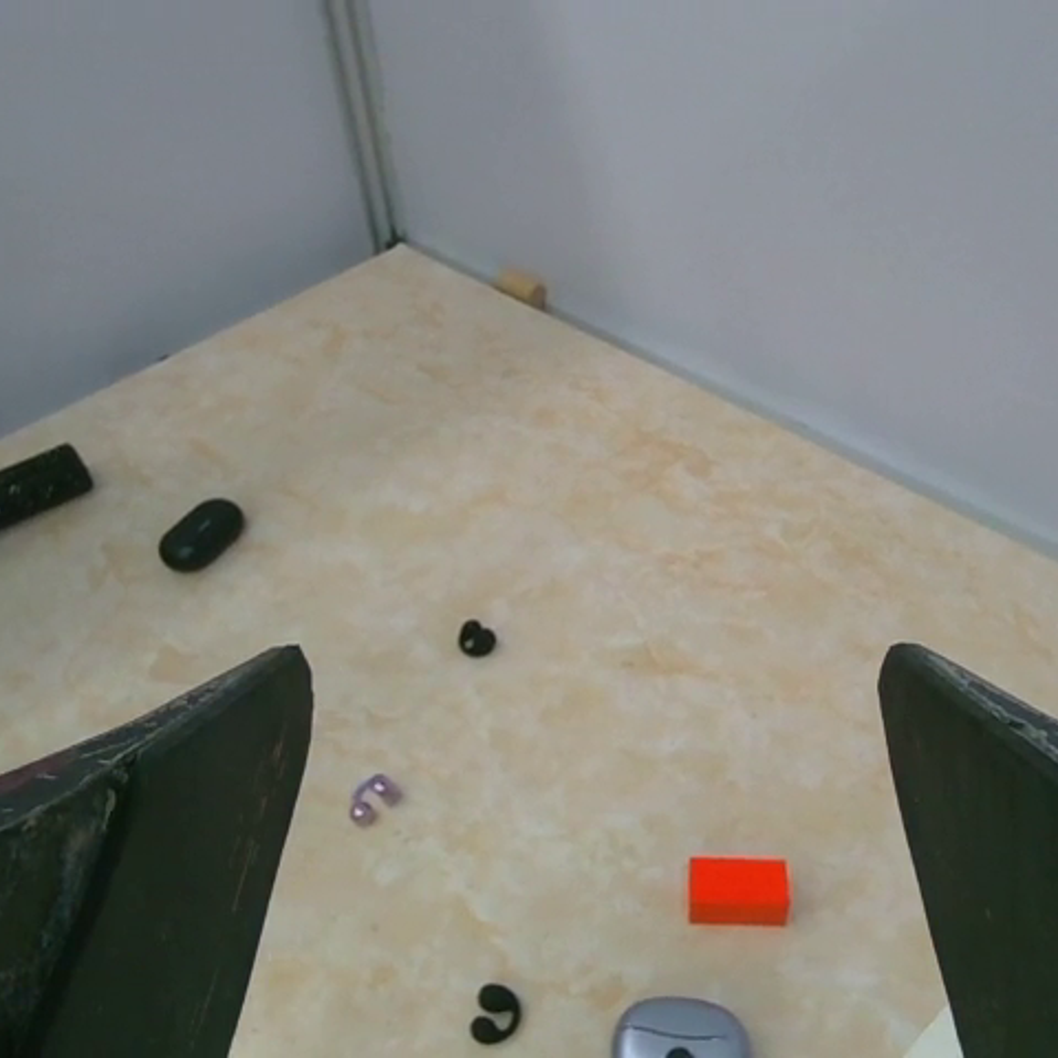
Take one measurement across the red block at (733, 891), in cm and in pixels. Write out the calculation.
True span ≈ 5.0 cm
Opposite edges: (688, 891), (787, 891)
Apparent span = 787 - 688 = 99 px
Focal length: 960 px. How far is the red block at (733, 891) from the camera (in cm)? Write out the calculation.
Depth = focal length · true span / apparent span = 960 · 5.0 / 99 = 48.5 cm
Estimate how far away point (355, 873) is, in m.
0.513
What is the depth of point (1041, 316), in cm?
61.8
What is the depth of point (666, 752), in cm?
56.4
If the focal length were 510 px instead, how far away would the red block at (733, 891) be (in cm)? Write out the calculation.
Depth = focal length · true span / apparent span = 510 · 5.0 / 99 = 25.8 cm
